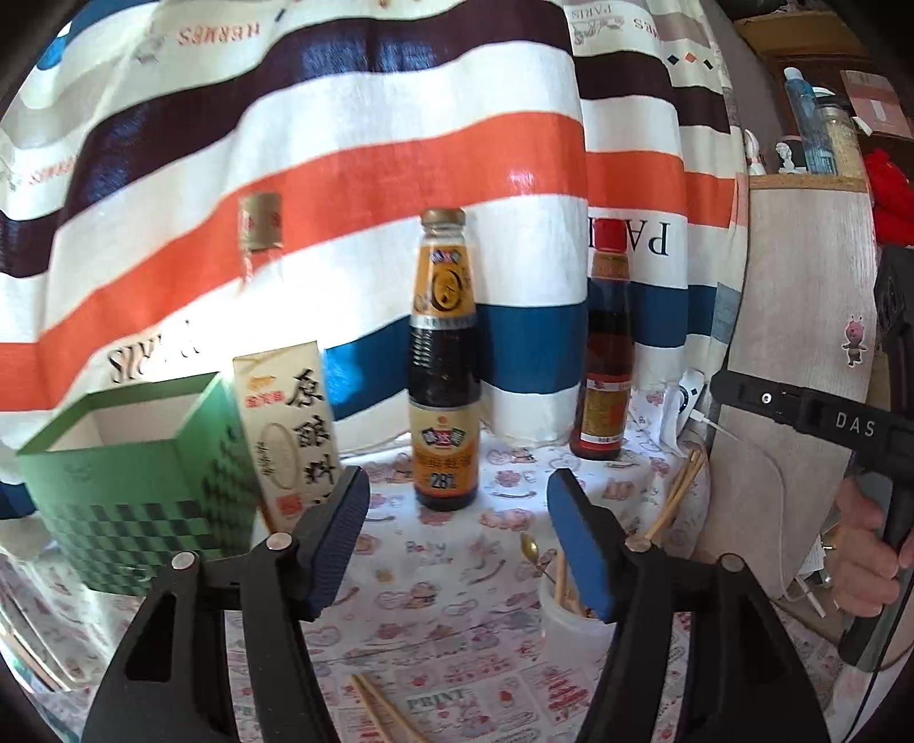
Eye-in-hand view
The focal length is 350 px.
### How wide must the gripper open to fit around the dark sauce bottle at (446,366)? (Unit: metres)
I'd say 0.050 metres.

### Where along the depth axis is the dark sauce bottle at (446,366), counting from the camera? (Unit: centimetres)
25.8 centimetres or so.

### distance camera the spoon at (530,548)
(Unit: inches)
10.2 inches.

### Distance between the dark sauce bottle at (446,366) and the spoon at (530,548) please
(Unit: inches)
approx 6.4 inches

